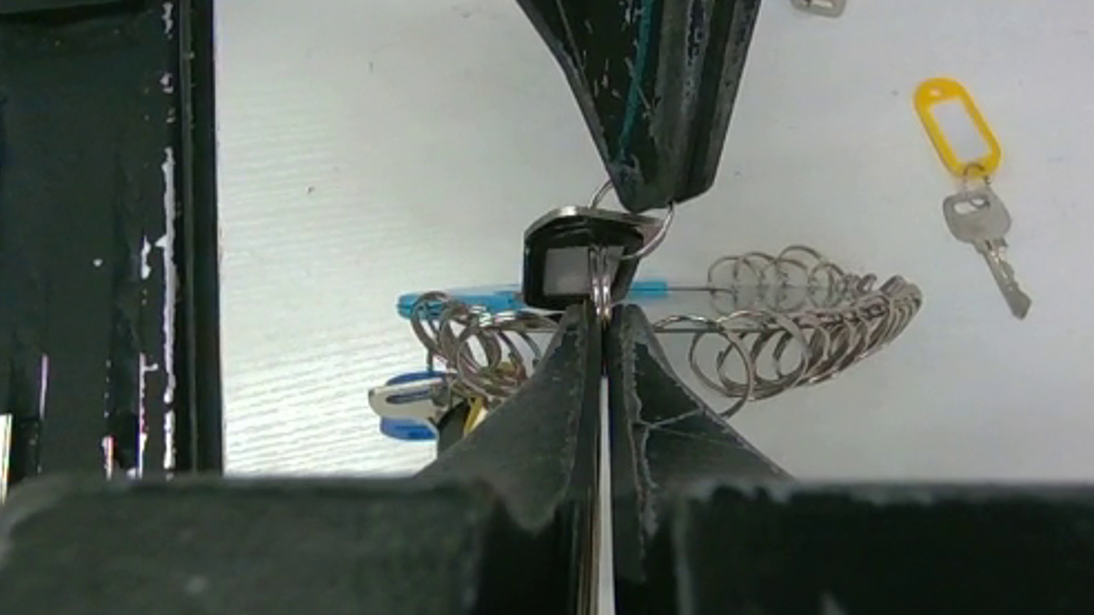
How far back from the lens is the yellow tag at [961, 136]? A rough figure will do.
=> 0.35 m.
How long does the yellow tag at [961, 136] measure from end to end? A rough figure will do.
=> 0.05 m.
